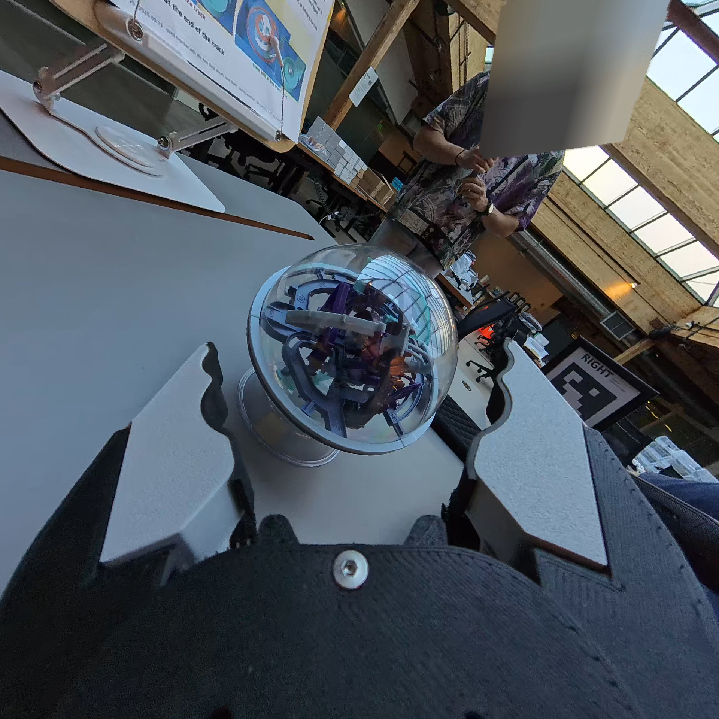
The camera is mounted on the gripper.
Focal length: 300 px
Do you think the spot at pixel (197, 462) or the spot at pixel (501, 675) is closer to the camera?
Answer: The spot at pixel (501, 675), it seems.
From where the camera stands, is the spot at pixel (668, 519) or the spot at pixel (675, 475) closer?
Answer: Should be the spot at pixel (668, 519).
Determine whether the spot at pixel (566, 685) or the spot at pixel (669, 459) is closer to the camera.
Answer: The spot at pixel (566, 685) is closest.
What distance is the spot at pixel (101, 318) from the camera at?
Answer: I'd say 21 centimeters.
